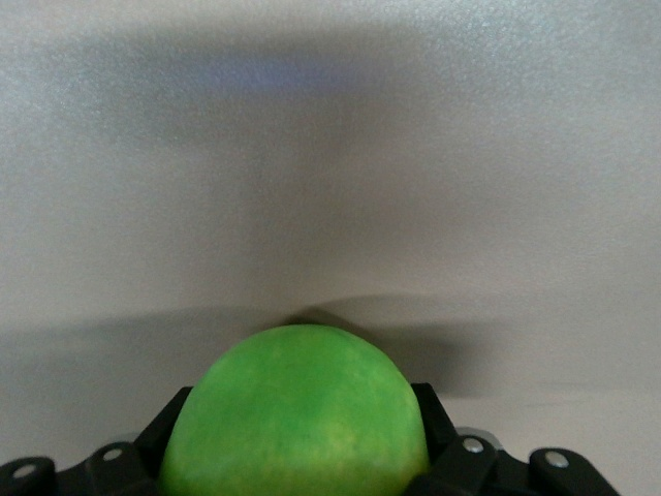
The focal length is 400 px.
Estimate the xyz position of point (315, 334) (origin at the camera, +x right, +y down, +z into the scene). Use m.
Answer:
(-0.006, 0.028, 0.132)

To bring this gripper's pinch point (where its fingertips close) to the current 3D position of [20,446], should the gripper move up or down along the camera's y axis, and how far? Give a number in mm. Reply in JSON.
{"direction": "down", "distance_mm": 37}

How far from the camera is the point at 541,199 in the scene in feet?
0.411

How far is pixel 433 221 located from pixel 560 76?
53mm

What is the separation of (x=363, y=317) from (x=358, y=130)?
67mm

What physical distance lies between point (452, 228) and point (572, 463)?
7.1 cm

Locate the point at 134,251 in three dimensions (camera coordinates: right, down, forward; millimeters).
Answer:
(-71, 1, 143)

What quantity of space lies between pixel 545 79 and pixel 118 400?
0.203 m

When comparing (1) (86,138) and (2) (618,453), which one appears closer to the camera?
(1) (86,138)

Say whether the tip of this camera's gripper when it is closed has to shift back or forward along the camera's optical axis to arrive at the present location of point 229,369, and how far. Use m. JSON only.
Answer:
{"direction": "back", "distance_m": 0.043}

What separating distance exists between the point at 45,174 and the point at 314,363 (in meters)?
0.109

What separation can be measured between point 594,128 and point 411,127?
2.08 inches

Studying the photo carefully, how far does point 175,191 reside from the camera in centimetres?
13.2

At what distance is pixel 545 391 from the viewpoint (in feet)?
0.517

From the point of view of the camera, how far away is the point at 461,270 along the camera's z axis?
0.138 m

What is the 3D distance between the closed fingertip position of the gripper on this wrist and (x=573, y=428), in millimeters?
112

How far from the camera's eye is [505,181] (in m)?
0.123

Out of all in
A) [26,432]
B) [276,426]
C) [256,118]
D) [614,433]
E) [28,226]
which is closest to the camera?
[276,426]

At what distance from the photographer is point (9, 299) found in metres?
0.156

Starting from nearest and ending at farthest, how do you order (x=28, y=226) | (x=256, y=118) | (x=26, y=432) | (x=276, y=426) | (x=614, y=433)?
(x=276, y=426)
(x=256, y=118)
(x=28, y=226)
(x=614, y=433)
(x=26, y=432)

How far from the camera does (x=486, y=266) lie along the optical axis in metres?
0.136

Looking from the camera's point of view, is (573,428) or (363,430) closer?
(363,430)

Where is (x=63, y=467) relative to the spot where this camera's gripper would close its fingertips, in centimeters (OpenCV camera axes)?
(-12.4, 5.0, 3.5)

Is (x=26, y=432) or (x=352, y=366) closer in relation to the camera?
(x=352, y=366)

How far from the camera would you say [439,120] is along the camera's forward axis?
117mm

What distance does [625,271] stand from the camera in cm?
13.4

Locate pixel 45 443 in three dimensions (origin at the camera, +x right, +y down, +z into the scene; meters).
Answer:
(-0.139, 0.094, 0.192)
